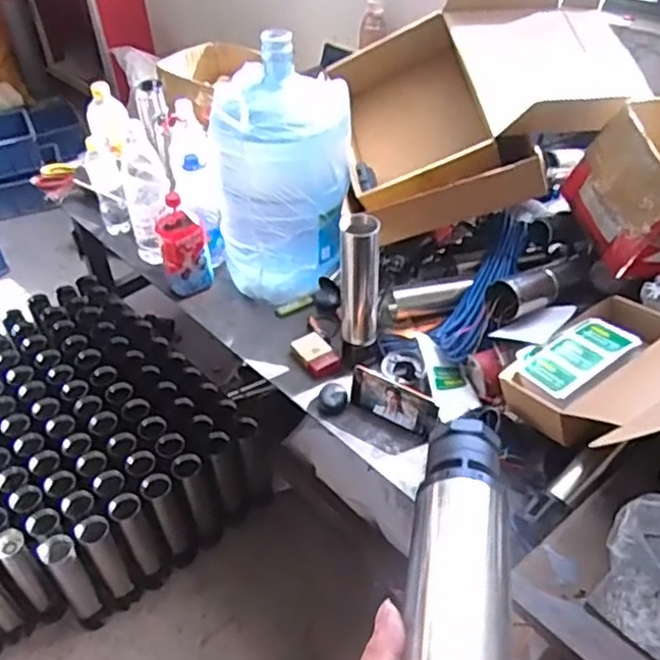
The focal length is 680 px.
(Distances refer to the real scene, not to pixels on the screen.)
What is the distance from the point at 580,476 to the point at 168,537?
3.276 ft

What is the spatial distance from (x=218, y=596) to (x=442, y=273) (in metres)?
0.926

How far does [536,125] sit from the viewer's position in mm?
1220

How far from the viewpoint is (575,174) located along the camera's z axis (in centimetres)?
129.0

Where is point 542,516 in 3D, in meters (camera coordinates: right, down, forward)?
(0.298, 0.262, 0.959)

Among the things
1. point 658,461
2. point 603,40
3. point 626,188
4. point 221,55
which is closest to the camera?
point 658,461

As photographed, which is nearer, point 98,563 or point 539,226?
point 539,226

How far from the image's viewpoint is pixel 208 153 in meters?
1.463

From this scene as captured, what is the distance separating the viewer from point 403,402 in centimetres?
113.4

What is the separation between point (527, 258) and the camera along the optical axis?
1344mm

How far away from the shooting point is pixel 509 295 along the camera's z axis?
3.917 feet

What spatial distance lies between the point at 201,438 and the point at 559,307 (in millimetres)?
859

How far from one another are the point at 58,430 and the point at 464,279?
101.9 cm

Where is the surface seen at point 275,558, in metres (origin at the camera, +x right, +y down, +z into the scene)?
(-0.132, 0.552, 1.653)

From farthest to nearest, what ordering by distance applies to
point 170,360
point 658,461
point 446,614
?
1. point 170,360
2. point 658,461
3. point 446,614

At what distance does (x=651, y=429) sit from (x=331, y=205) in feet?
2.480

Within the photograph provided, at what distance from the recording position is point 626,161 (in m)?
1.128

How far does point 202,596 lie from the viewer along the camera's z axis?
162.2cm

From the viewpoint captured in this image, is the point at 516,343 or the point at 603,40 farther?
the point at 603,40

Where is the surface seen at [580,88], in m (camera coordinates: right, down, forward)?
(0.479, -0.463, 1.310)

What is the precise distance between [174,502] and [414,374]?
69.2cm

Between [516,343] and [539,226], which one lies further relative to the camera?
[539,226]

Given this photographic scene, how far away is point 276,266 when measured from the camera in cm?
139.6
